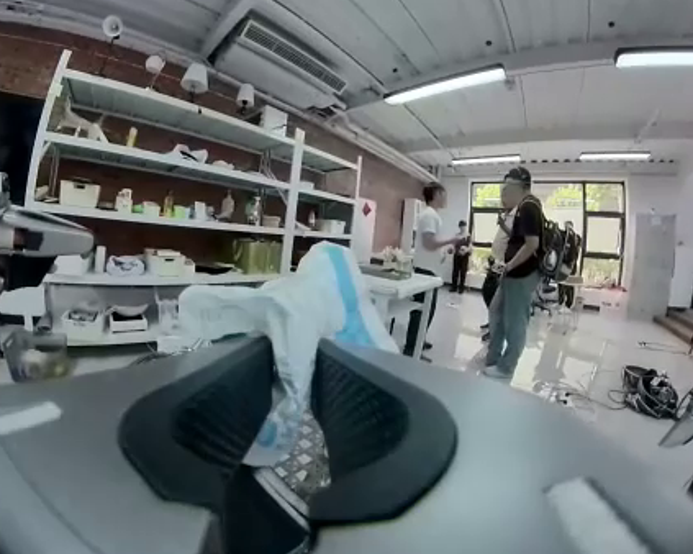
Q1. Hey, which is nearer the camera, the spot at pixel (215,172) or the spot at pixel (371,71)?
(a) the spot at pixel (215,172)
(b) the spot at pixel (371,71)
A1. a

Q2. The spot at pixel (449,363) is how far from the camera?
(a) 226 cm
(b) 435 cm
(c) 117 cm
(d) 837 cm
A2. a

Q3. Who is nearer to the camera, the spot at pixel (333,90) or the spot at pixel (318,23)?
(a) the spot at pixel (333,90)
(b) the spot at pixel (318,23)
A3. b

